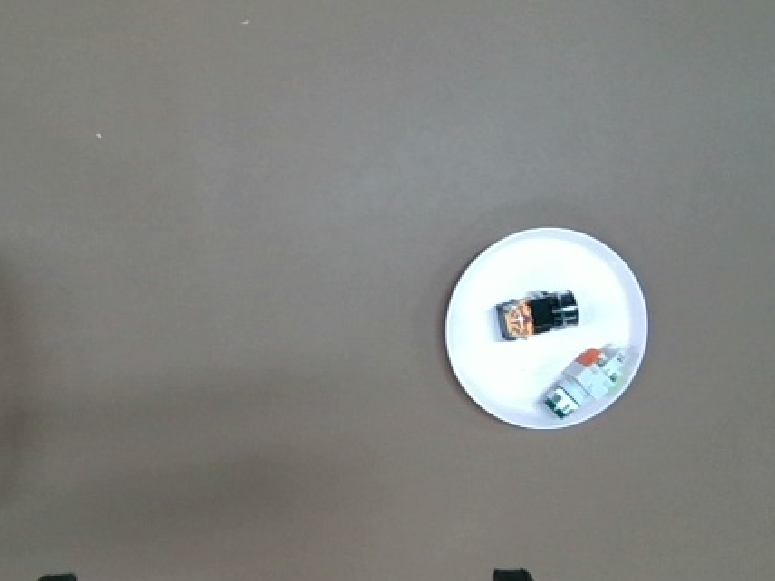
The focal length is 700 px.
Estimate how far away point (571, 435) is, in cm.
66.6
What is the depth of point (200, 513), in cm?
67.2
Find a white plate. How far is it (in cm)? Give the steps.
Pixel: (502, 373)
Edge pixels: (446, 328), (647, 328)
Span in the image = 647 - 446 = 201 px
Real span ≈ 18.5 cm
Distance = focal length × real span / span in the image = 700 × 18.5 / 201 = 64.4 cm
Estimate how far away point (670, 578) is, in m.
0.680
